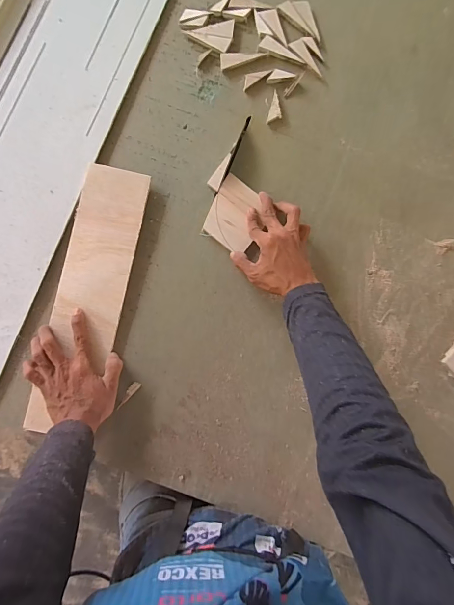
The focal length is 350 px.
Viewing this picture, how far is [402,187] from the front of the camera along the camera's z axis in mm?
597

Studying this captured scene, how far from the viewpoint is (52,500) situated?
378 millimetres

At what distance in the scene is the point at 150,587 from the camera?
0.36 metres

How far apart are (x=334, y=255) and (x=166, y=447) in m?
0.41

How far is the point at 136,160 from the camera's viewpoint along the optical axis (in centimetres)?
56.2

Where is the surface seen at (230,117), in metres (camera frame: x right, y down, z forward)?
(0.006, -0.309, 0.575)

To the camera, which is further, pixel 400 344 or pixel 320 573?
pixel 400 344

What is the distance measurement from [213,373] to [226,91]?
464 mm

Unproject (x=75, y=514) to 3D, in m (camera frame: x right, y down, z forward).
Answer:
(-0.168, 0.235, 0.403)

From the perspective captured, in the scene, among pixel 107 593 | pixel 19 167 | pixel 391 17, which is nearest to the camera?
pixel 107 593

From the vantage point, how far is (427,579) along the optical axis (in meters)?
0.26

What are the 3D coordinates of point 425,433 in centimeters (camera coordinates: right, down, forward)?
(31.7, 20.7, 58.2)

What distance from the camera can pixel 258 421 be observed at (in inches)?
22.29

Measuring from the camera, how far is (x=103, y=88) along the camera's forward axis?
55.2cm

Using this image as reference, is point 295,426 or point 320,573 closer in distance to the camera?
point 320,573

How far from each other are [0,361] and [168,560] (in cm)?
36.3

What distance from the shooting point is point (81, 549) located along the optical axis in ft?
4.11

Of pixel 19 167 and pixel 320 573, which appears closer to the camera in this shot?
pixel 320 573

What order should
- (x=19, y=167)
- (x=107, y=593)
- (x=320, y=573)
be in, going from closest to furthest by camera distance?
(x=107, y=593)
(x=320, y=573)
(x=19, y=167)

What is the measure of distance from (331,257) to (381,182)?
0.507 feet

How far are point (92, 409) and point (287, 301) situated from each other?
0.32m

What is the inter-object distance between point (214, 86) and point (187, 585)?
671 mm

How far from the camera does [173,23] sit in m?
0.57
